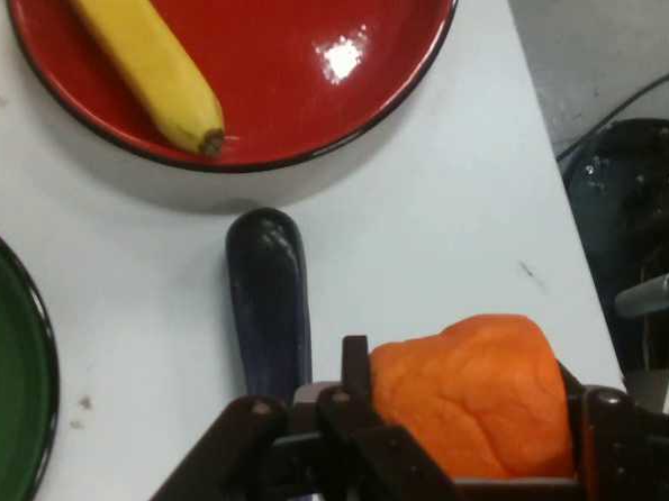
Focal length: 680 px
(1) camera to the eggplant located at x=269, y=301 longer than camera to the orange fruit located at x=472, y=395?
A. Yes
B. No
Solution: A
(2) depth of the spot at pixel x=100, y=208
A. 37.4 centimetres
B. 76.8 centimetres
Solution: A
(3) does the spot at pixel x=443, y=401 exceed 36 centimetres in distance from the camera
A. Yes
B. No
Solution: B
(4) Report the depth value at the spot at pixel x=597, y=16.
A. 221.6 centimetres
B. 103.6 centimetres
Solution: B
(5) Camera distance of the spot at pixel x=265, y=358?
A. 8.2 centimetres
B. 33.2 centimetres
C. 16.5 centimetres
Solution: B
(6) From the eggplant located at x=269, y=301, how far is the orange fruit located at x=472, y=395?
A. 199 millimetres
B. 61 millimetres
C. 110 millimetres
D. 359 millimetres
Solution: A
